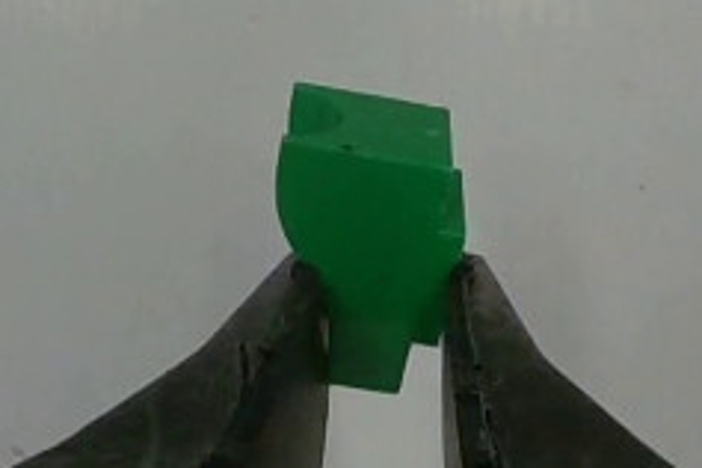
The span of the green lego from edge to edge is 22 mm.
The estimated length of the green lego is 36 mm.
